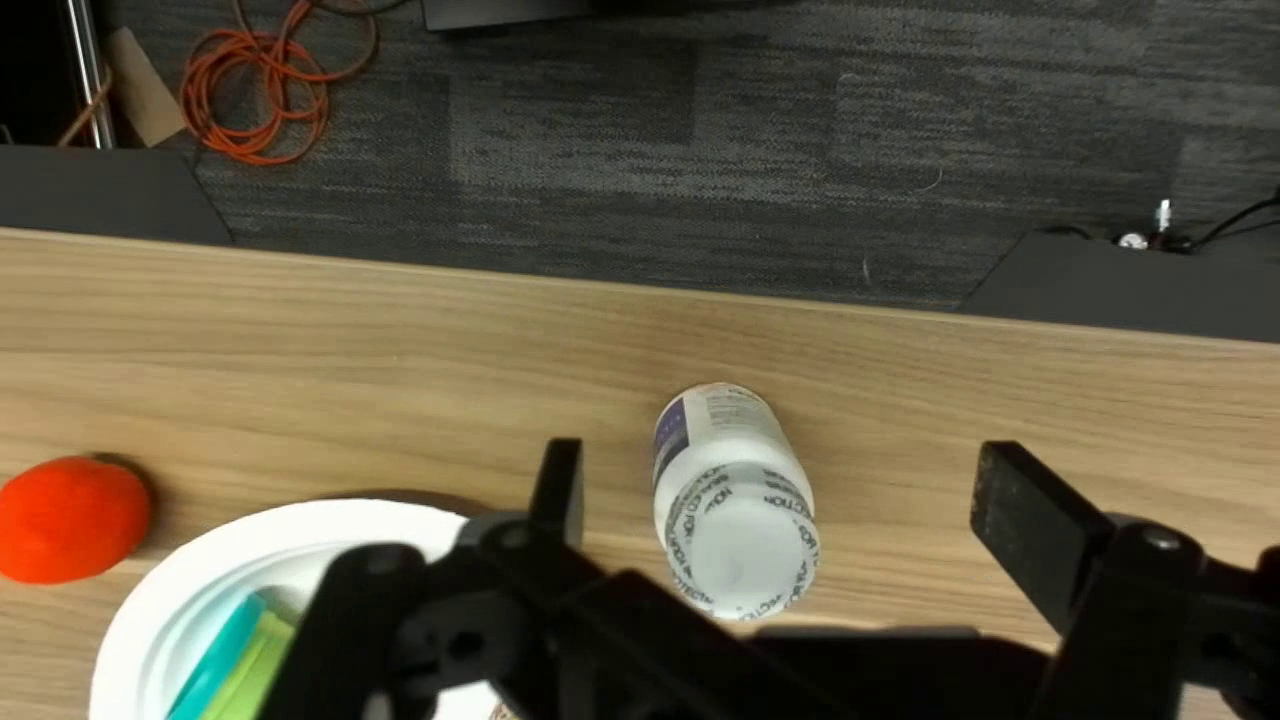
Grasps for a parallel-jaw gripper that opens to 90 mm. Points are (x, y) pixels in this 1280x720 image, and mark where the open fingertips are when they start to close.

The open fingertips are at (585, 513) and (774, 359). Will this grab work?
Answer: No

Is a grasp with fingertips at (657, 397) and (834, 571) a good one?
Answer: Yes

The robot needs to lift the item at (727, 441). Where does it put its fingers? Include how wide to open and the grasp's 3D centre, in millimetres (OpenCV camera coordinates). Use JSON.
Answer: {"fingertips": [[620, 521], [838, 467]], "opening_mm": 66, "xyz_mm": [25, 38, 217]}

